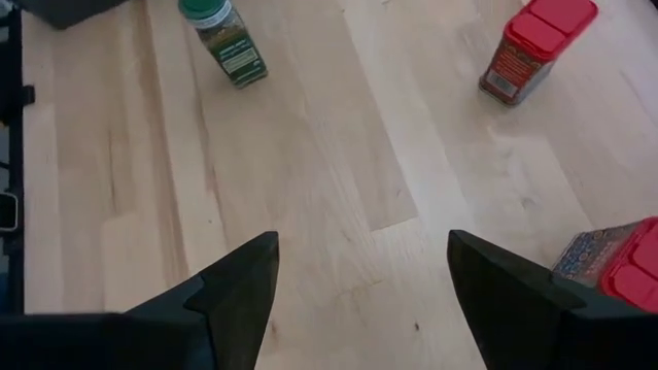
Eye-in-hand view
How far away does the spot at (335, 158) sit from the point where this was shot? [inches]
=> Measured from the camera, the spot at (335, 158) is 13.5in away.
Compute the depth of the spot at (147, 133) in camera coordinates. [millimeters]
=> The spot at (147, 133) has a depth from the camera of 385mm.
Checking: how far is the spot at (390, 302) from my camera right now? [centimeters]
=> The z-distance from the camera to the spot at (390, 302) is 30.0cm.
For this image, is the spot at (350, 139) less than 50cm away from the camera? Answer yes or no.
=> Yes
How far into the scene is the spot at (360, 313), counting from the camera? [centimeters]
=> The spot at (360, 313) has a depth from the camera of 30.1cm.
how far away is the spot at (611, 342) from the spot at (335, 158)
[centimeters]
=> The direct distance between the spot at (335, 158) and the spot at (611, 342) works out to 30.0cm.
